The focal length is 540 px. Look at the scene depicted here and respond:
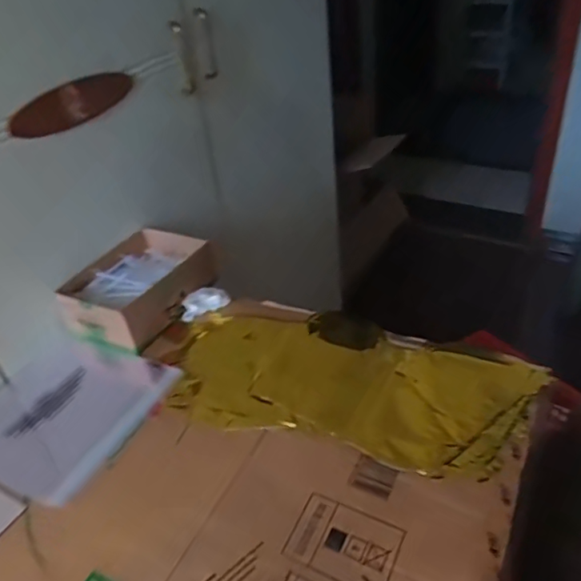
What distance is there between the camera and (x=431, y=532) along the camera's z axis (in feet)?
1.571

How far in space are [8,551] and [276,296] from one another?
910mm

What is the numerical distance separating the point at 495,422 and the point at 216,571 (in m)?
0.313

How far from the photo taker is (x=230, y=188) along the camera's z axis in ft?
3.844

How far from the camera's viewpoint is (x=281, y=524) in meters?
0.491

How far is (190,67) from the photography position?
2.773 feet

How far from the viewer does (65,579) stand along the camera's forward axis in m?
0.466

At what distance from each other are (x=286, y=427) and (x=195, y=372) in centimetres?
15.3

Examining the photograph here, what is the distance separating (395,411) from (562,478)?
1.204 feet

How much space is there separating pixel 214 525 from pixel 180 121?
26.34 inches

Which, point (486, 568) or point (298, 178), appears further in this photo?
point (298, 178)

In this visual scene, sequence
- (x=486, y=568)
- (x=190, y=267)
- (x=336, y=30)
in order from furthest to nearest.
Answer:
(x=336, y=30), (x=190, y=267), (x=486, y=568)

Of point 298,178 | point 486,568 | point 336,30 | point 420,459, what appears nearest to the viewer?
point 486,568

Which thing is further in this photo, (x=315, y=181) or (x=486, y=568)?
(x=315, y=181)

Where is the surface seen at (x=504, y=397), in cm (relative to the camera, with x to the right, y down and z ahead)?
(23.4, 11.7, 59.5)

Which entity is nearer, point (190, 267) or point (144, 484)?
point (144, 484)

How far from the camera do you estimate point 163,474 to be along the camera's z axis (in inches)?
21.43

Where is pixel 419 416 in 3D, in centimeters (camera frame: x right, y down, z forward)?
(13.7, 13.3, 57.6)

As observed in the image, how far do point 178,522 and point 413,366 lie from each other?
0.304 meters

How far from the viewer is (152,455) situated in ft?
1.858

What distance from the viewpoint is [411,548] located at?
0.469m

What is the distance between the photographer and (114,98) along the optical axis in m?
0.755

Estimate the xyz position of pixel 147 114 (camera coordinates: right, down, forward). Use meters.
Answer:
(-0.244, -0.301, 0.929)
